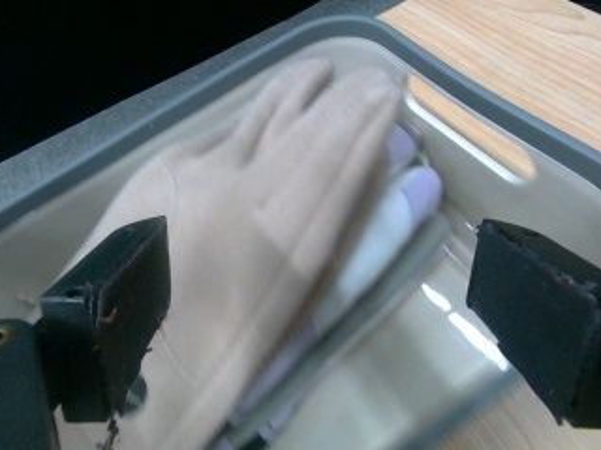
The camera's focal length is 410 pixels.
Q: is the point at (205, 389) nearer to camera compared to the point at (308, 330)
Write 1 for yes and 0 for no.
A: 1
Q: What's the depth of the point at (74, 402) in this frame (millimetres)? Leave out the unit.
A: 66
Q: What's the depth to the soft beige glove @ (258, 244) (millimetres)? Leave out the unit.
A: 146
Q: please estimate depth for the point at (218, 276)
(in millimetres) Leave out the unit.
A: 145
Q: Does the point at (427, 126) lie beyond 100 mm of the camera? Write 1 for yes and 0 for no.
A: 1
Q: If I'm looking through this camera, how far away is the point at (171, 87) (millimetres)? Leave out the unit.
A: 1314
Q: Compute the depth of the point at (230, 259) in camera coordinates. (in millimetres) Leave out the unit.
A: 146
